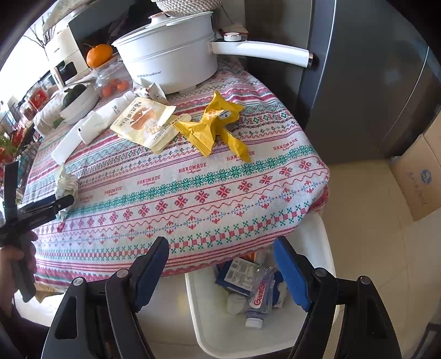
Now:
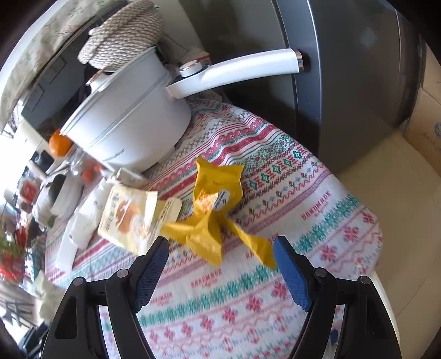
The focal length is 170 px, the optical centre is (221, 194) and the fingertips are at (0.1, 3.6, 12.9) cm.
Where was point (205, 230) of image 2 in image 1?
[207, 127]
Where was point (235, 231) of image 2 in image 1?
[226, 138]
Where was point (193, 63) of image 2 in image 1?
[236, 34]
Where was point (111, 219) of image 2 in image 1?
[127, 119]
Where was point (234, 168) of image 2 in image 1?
[237, 106]
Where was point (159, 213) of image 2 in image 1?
[171, 121]
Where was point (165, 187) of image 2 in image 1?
[180, 108]
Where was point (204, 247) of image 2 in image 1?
[201, 141]
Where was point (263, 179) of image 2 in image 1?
[254, 120]
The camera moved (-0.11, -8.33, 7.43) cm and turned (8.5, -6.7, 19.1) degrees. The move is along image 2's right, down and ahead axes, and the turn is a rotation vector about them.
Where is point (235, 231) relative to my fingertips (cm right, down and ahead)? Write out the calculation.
Match in image 1: (226, 138)
Lens distortion: small
Without the rotation = (226, 138) rotated by (-8.5, 6.7, -19.1) degrees = (231, 162)
Shift in y = 162 - 231 = -69 px
Pixels from centre = 162 - 194 = -32 px
Depth = (focal length * move down - pixels from centre * move ahead) / shift = (170 * (-8.33) - (-32) * 7.43) / (-69) = (-1416.1 - (-237.76)) / (-69) = -1178.34 / (-69) = 17.1 cm
Right of the camera = (x - centre x) * depth / focal length = (235 - 221) * 17.1 / 170 = 1.4 cm
Down from the camera = (y - centre y) * depth / focal length = (231 - 194) * 17.1 / 170 = 3.7 cm
Offset = (right, down, depth) - fingertips = (1.4, 3.7, 17.1) - (0.1, 3.6, 12.9) = (1.3, 0.1, 4.2) cm
Between the fingers? no
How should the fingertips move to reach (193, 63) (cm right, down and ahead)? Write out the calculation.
Match in image 1: (236, 34)
Lens distortion: too large to triangulate
Depth by eye ≈ 19.0 cm
Right of the camera ≈ -4.1 cm
Down from the camera ≈ -19.0 cm
Offset = (right, down, depth) - fingertips = (-4.1, -19.0, 19.0) - (0.1, 3.6, 12.9) = (-4.2, -22.6, 6.1) cm
Between the fingers? no
